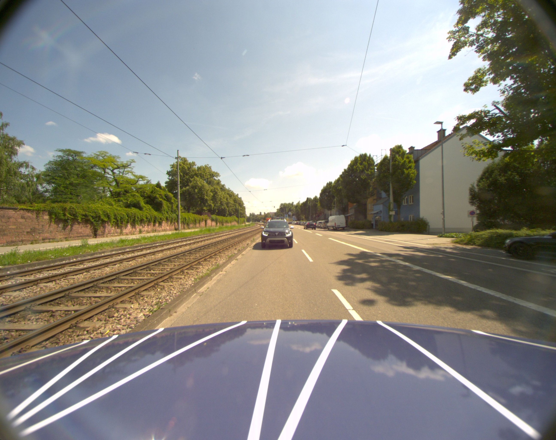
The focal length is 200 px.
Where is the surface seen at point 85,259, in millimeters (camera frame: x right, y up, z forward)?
(-8463, -1633, 8513)

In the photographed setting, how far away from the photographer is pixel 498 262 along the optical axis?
7.74m

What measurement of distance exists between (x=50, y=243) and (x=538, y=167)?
102 feet

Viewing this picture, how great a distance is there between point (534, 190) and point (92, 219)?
30.8 meters

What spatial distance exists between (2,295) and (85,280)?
154cm

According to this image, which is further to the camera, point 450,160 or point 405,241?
point 450,160

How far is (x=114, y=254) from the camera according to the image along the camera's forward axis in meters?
10.00

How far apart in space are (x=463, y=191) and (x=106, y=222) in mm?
38744

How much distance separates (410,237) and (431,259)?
11.4 metres

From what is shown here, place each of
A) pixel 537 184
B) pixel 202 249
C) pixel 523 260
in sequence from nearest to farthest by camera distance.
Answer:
pixel 523 260
pixel 202 249
pixel 537 184

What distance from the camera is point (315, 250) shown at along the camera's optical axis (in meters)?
10.7

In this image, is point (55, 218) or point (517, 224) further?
point (517, 224)

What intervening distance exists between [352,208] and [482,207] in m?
25.4

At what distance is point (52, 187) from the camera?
208ft

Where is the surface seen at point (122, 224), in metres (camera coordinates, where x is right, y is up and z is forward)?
(-14.37, -0.24, 17.92)

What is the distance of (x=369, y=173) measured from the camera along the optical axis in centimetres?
3278

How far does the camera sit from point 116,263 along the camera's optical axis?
329 inches

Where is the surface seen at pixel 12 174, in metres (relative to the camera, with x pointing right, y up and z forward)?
(-28.41, 5.10, 20.82)

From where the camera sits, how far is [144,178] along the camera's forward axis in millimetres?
34050

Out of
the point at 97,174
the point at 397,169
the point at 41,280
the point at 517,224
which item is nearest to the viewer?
the point at 41,280

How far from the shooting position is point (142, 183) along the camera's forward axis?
39441 mm

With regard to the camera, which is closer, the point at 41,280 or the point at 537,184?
the point at 41,280

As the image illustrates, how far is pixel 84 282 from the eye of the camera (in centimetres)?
569
